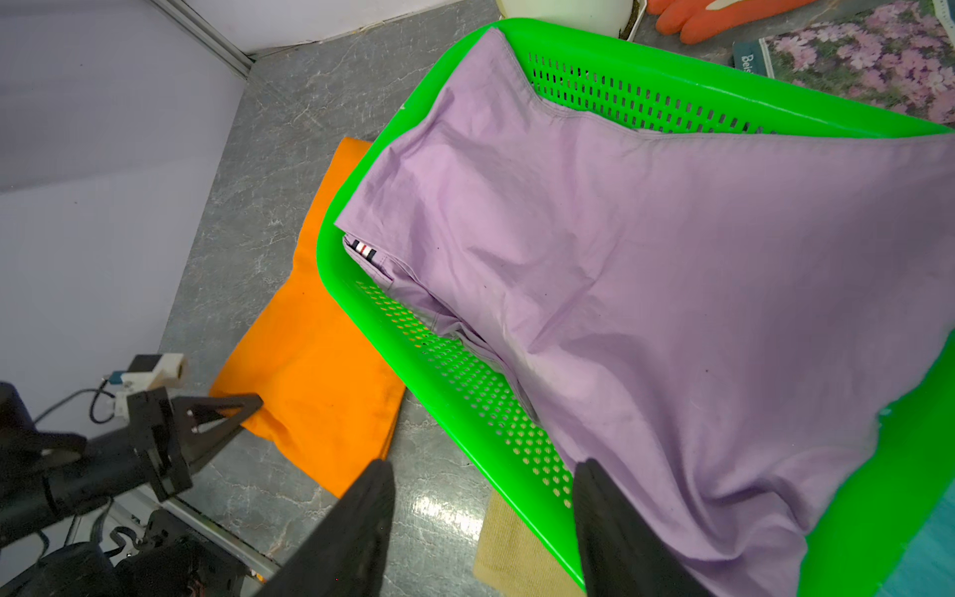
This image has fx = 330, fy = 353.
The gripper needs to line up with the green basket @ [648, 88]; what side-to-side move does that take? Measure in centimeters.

right 12.2

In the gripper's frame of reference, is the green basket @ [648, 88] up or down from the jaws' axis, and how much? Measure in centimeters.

up 10.4

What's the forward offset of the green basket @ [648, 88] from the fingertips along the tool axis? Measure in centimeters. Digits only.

21.5

